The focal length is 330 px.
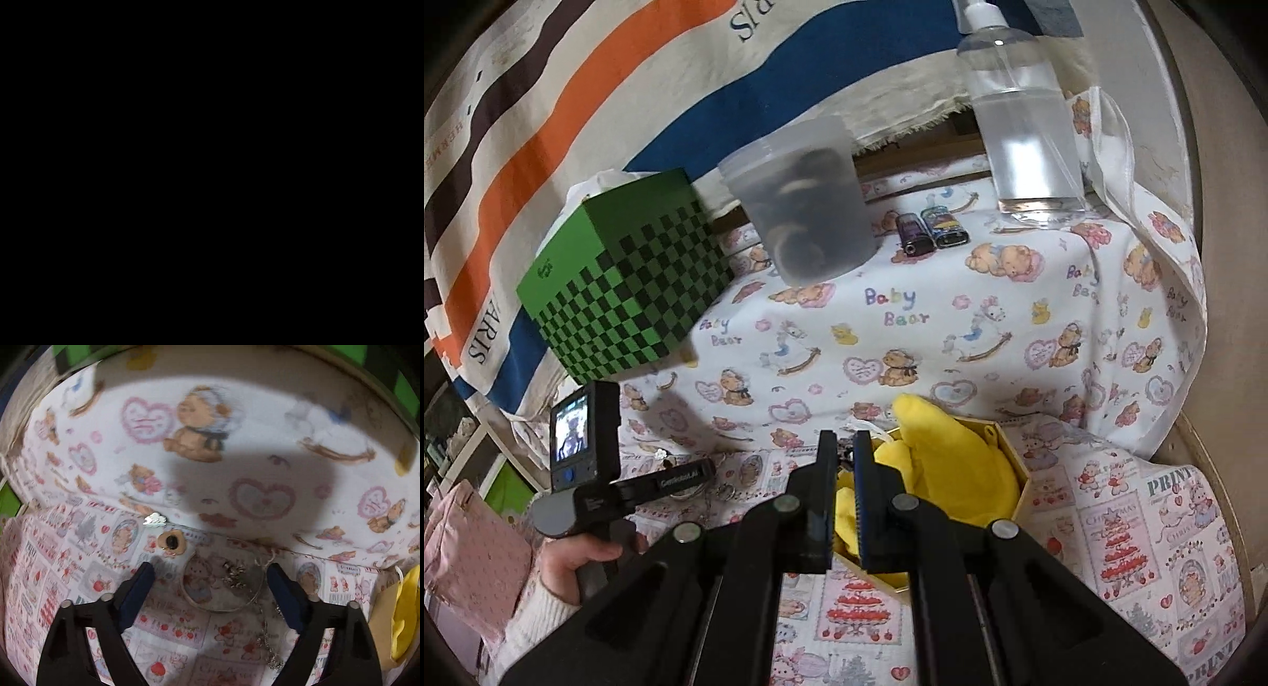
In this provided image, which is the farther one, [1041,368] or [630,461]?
[630,461]

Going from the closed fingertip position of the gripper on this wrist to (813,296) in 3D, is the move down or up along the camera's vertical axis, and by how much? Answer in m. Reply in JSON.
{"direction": "up", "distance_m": 0.075}

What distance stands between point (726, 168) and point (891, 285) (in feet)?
0.430

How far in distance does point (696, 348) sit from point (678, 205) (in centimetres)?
13.2

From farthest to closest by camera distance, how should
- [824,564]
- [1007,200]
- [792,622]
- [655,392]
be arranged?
[655,392] > [1007,200] > [792,622] > [824,564]

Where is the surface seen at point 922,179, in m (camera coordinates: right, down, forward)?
(0.068, -0.153, 0.245)

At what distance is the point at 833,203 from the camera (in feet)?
0.624

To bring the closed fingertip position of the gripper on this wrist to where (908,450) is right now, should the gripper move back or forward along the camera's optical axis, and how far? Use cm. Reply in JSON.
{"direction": "forward", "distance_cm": 8.7}

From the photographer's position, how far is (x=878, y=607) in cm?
15.2

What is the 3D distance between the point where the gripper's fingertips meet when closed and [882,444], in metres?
0.099

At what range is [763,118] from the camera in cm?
21.8

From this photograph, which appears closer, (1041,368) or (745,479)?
(1041,368)

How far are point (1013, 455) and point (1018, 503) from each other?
0.032 meters

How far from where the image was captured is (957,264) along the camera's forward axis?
0.579 feet

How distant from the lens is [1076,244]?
0.499 feet

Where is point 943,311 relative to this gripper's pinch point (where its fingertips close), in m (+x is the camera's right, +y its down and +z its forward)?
(0.059, -0.063, 0.059)

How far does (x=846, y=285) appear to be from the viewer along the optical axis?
0.198 metres

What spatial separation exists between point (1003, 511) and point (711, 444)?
0.283 m

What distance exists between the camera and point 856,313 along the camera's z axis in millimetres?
199

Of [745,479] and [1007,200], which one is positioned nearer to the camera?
[1007,200]

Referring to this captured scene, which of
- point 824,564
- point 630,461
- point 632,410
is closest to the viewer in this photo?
point 824,564

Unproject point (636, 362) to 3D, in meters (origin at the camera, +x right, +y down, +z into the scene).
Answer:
(-0.170, 0.005, 0.225)

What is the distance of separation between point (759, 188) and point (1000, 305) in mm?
167

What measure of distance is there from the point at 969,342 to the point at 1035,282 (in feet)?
0.188

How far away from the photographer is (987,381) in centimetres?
21.6

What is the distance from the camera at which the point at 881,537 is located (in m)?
0.070

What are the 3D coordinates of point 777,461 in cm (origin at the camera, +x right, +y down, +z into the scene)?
(-6.2, 9.7, 28.6)
